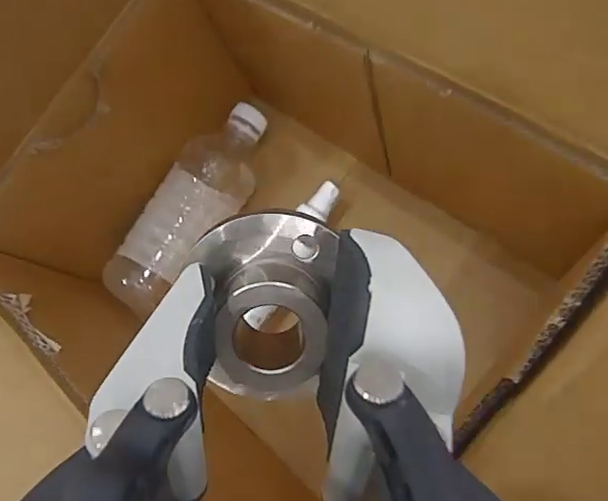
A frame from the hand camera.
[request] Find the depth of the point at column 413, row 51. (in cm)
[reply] 23.0 cm
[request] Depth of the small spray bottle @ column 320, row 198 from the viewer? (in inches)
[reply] 15.0 in
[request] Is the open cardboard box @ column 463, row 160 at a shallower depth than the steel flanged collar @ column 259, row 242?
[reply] no
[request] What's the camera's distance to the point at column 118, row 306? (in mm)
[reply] 404 mm
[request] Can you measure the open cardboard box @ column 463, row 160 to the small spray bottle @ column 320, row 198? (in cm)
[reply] 12.7 cm
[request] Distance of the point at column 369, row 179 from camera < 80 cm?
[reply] yes
